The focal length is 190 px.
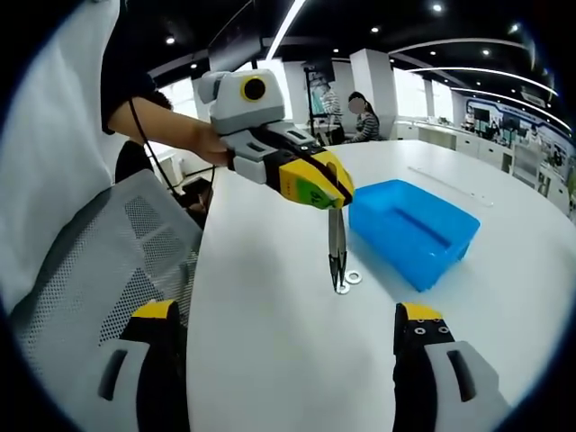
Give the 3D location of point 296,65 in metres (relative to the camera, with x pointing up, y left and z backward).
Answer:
(3.708, -0.186, -3.446)

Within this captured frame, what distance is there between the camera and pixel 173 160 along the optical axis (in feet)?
11.688

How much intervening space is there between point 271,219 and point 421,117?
6289mm

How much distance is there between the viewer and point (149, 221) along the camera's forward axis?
238mm

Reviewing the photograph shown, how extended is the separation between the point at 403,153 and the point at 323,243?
65.3 centimetres

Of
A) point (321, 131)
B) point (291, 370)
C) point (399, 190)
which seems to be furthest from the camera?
point (321, 131)

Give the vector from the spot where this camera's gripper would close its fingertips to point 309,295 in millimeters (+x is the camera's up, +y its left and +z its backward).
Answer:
(-15, -17, -57)

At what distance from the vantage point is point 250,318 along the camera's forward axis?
166mm

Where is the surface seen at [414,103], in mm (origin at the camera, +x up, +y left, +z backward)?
(3357, -3636, -3836)

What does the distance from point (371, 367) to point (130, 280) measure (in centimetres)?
28.0

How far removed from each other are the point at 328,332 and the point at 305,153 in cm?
15.3

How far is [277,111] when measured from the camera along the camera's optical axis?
18.0 centimetres

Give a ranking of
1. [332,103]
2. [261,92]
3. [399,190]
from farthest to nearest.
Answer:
[332,103] > [399,190] > [261,92]

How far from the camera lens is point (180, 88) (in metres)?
3.165

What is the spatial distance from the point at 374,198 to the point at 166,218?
13.41 inches

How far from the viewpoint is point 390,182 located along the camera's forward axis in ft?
0.906

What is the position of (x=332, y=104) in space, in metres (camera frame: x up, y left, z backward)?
(1.295, -0.492, -1.821)

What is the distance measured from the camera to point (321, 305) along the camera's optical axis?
0.555ft

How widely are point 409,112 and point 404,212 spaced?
5720 millimetres

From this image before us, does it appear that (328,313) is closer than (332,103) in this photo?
Yes

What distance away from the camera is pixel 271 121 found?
186 millimetres

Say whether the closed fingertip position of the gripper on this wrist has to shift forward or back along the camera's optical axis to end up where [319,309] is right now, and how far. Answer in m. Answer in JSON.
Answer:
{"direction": "forward", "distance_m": 0.041}

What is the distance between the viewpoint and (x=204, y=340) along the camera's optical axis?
0.469ft

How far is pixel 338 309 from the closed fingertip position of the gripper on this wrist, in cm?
6.2

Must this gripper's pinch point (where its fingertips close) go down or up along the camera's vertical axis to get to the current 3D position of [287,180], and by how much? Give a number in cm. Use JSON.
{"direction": "up", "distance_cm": 8.9}

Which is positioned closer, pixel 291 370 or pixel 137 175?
pixel 291 370

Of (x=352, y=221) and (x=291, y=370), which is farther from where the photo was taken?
(x=352, y=221)
